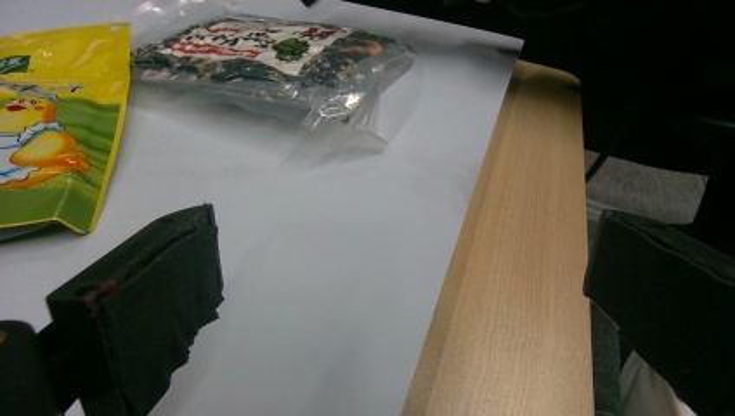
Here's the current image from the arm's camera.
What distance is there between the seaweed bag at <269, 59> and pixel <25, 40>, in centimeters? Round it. About 18 cm apart.
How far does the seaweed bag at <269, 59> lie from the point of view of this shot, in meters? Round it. 0.26 m.
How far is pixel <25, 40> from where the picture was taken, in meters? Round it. The camera is 0.27 m from pixel <25, 40>.
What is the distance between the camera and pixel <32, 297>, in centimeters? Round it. Around 14 cm.
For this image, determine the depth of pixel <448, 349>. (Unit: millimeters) Its depth is about 170 mm.
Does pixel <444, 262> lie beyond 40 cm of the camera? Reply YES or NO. NO.
